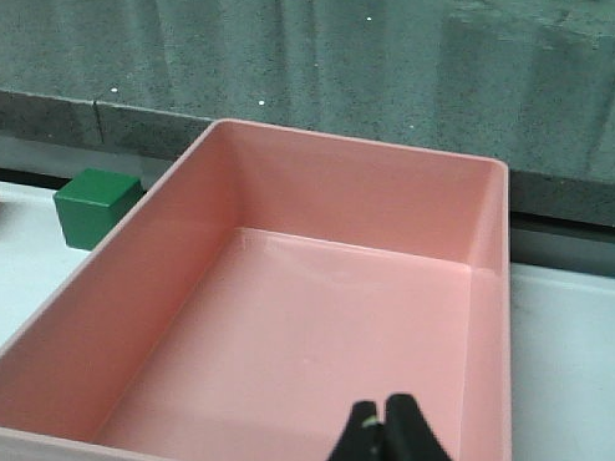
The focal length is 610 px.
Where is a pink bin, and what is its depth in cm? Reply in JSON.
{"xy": [285, 368], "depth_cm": 42.3}
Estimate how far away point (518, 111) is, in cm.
58.9
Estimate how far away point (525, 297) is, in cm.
51.6
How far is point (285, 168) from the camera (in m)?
0.513
